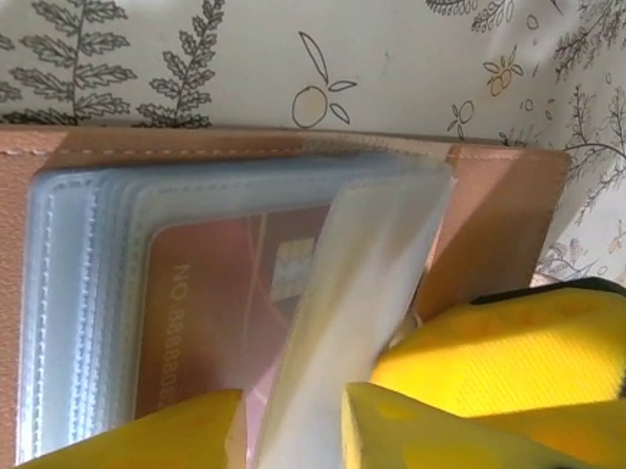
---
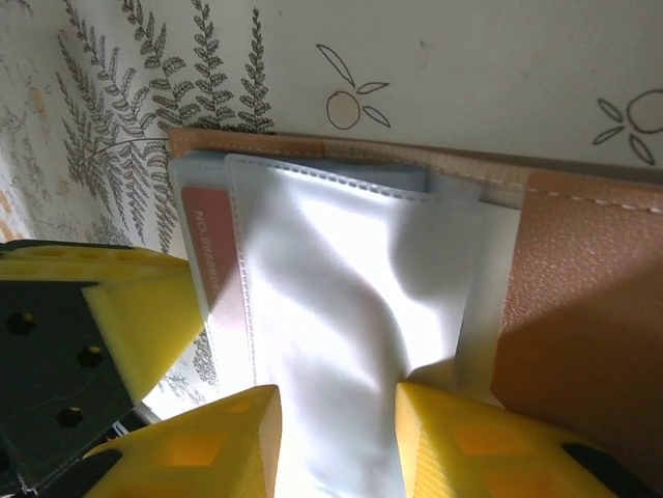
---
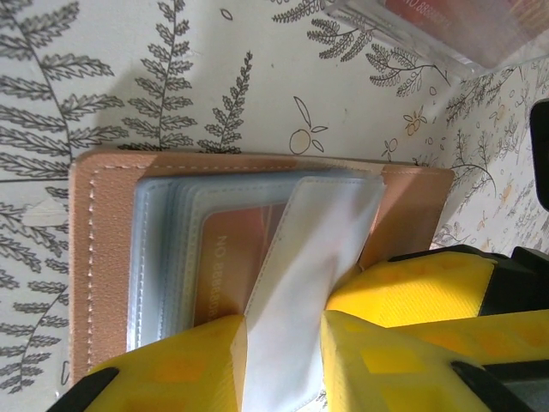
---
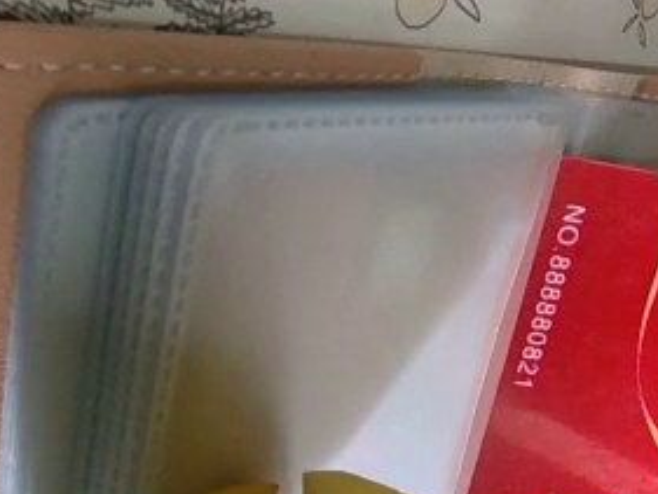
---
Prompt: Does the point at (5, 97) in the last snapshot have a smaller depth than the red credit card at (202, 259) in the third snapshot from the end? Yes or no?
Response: yes

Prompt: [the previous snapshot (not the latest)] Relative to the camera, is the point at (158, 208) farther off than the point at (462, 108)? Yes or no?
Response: no

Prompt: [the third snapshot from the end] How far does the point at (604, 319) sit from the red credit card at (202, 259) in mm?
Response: 91 mm

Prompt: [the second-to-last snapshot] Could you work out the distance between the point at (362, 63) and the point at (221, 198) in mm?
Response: 68 mm

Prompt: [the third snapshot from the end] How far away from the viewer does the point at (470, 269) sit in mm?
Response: 73 mm

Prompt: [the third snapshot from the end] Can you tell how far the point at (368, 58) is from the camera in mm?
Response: 76 mm

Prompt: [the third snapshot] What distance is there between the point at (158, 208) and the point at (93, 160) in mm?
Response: 15 mm

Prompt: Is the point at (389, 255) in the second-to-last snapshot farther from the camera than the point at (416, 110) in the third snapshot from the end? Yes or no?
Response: yes

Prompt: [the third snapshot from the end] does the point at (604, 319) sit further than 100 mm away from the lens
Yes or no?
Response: no

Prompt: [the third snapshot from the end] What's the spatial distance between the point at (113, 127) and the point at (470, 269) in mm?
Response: 142 mm

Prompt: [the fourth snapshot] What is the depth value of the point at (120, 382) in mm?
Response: 77 mm

